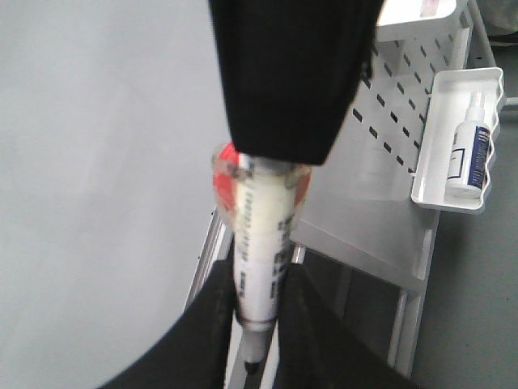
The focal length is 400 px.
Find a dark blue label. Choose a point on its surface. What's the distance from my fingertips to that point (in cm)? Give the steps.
Where the fingertips would meet: at (258, 291), depth ~ 11.6 cm
Dark blue label: at (481, 142), depth ~ 48.8 cm
Ahead = object depth - fingertip depth = 48.8 - 11.6 = 37.2 cm
Right of the fingertips ~ 26.9 cm
Down from the fingertips ~ -7.6 cm
Straight-line distance = sqrt(ahead**2 + right**2 + down**2) = sqrt(37.2**2 + 26.9**2 + (-7.6)**2) = 46.5 cm
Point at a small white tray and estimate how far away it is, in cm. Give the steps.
Pixel: (454, 85)
Opposite edges: (447, 210), (469, 70)
Apparent size = sqrt((469 - 447)**2 + (210 - 70)**2) = 142 px
Actual size ~ 19.3 cm
Depth = focal length * actual size / apparent size = 400 * 19.3 / 142 = 54.4 cm
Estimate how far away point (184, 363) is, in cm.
6.7
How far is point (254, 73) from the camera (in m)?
0.076
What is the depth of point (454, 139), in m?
0.511
